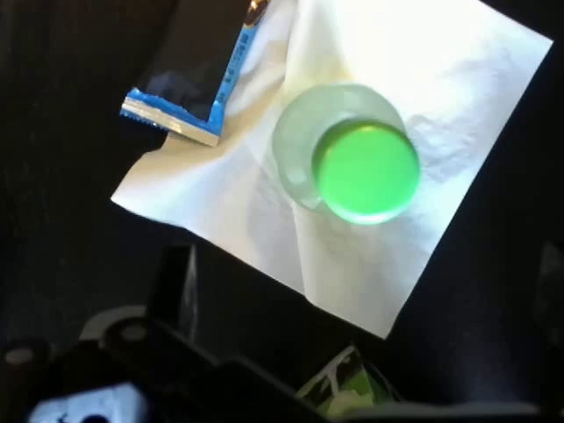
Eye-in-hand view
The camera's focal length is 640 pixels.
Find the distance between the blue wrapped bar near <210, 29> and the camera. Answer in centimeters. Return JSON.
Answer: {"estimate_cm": 30.3}
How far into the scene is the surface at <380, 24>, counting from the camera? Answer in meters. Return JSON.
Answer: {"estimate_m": 0.291}
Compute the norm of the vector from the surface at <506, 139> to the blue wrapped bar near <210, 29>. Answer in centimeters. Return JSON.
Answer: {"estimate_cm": 15.4}
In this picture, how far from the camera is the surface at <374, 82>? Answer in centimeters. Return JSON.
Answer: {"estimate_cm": 30.6}
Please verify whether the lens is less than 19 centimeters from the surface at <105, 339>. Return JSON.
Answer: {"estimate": true}
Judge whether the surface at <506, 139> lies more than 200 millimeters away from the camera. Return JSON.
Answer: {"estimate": true}
